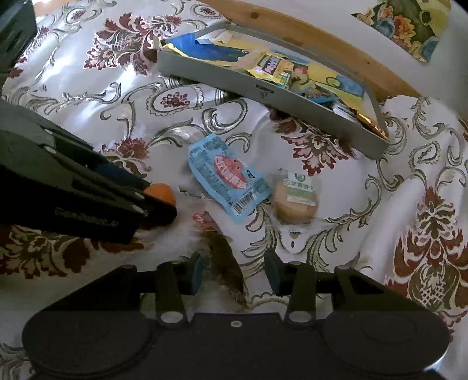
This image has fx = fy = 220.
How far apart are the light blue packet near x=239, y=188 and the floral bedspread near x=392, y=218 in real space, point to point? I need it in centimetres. ~16.0 centimeters
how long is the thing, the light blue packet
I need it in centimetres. Roughly 8.9 centimeters at its longest.
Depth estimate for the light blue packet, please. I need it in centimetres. Close to 21.6 centimeters.
